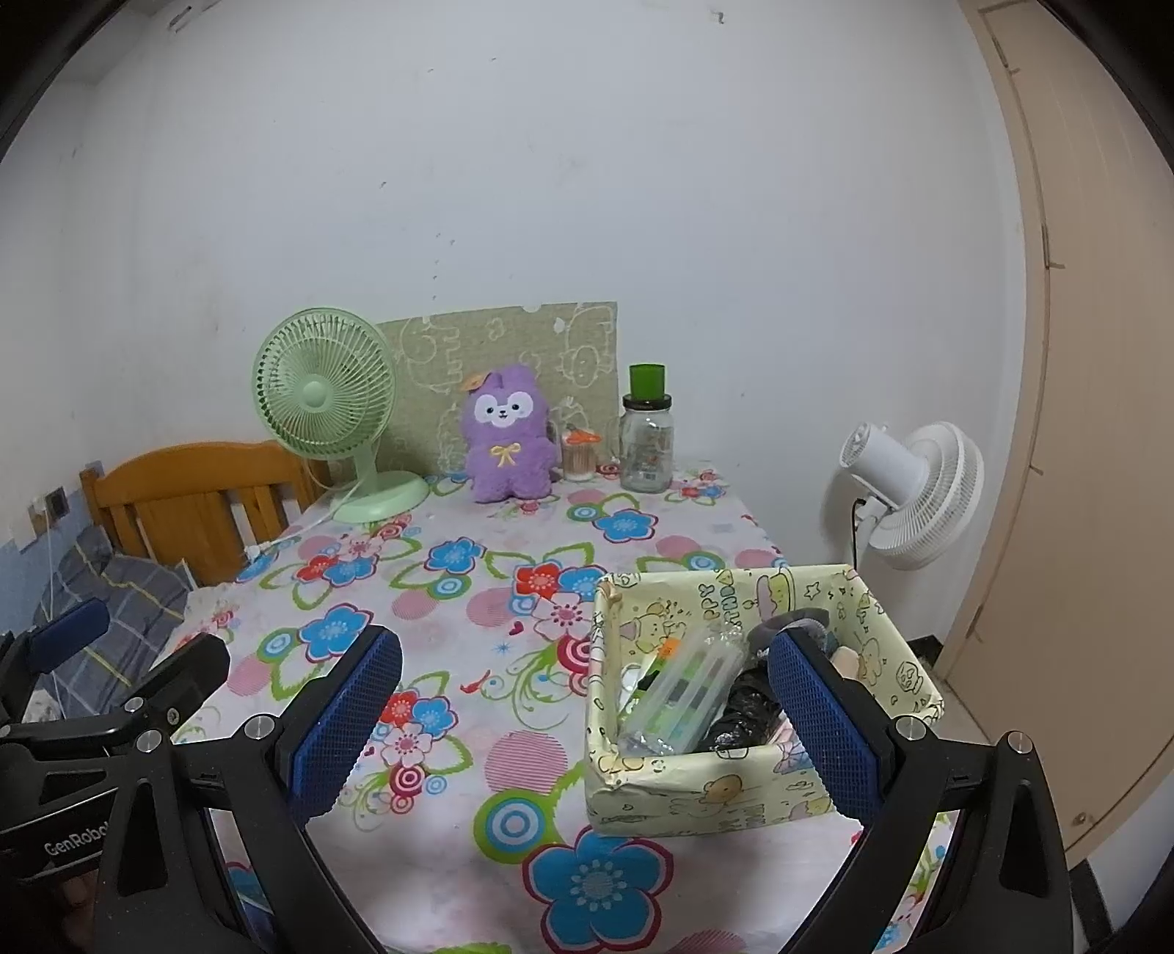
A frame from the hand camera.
Direction check: does moving the purple plush to the pale yellow cartoon-printed fabric box at pixel (698, 793) mean going left or right in the image? -> right
Is the measured width of the purple plush above 0.06 meters? Answer yes or no. -> yes
If the purple plush were pushed to the pale yellow cartoon-printed fabric box at pixel (698, 793), would it move closer to the viewer or farther from the viewer? -> closer
Moving the purple plush toward the pale yellow cartoon-printed fabric box at pixel (698, 793): up or down, as seen in the picture? -> down
